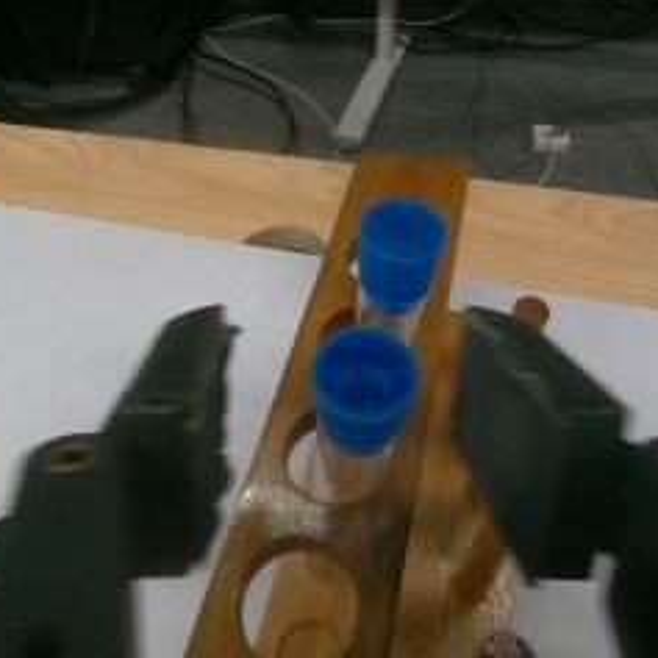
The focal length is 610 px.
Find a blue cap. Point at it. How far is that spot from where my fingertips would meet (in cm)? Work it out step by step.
Where the fingertips would meet: pixel (329, 358), depth ≈ 11.2 cm
Blue cap: pixel (367, 365), depth ≈ 9.8 cm
Forward = object depth − fingertip depth = 9.8 − 11.2 = -1.4 cm
Right of the fingertips ≈ 0.5 cm
Down from the fingertips ≈ 0.0 cm
Straight-line distance = √(forward² + right² + down²) = √((-1.4)² + 0.5² + 0.0²) = 1.5 cm
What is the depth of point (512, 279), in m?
0.294
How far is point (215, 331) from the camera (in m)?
0.094
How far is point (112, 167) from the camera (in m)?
0.379
